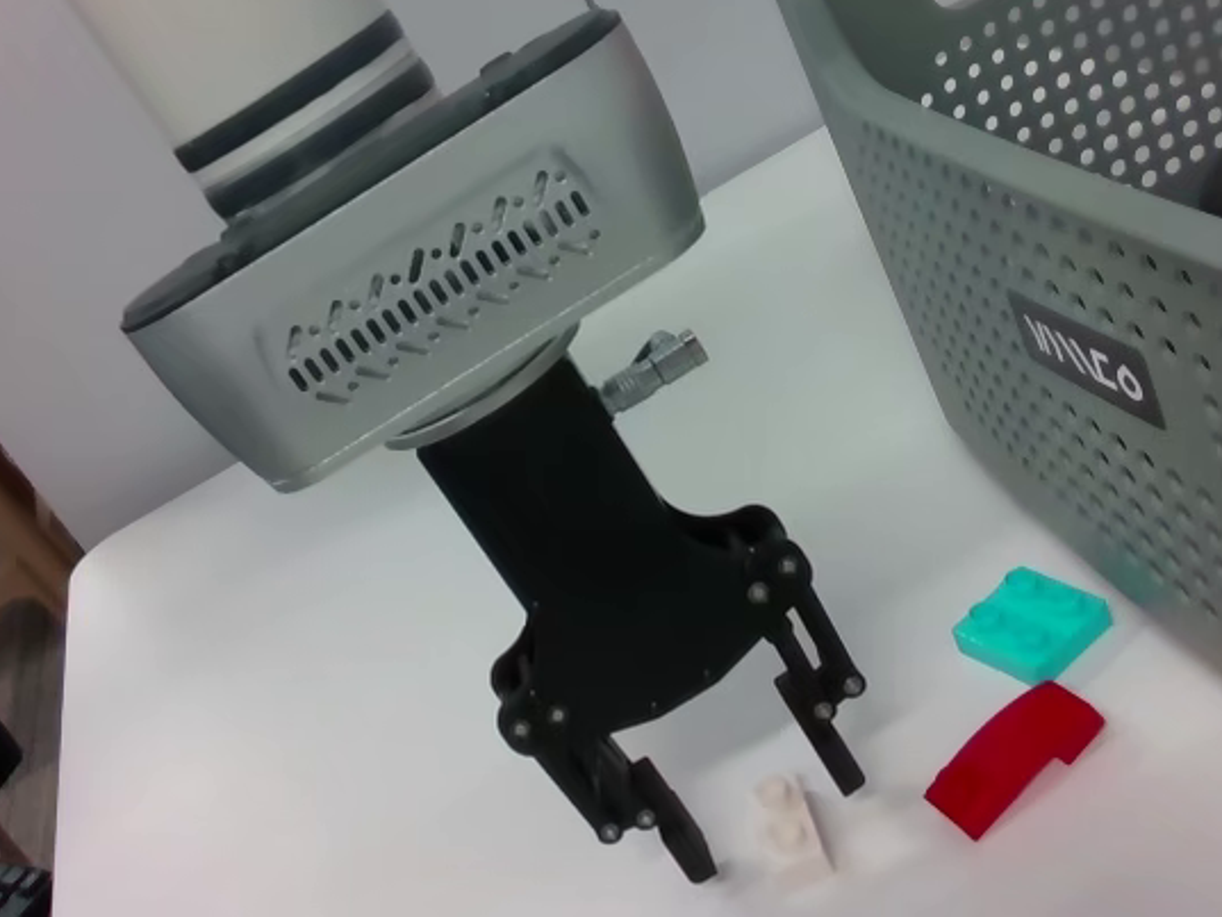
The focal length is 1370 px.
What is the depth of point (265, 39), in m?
0.267
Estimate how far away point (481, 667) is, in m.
0.495
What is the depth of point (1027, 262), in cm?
32.4
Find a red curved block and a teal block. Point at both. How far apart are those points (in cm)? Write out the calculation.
Red curved block: pixel (1011, 754), depth ≈ 35.5 cm
Teal block: pixel (1034, 622), depth ≈ 38.9 cm
Difference across the image ≈ 3.3 cm
Depth difference = 38.9 − 35.5 = 3.4 cm
Straight-line distance = √(difference across the image² + depth difference²) = √(3.3² + 3.4²) = 4.7 cm
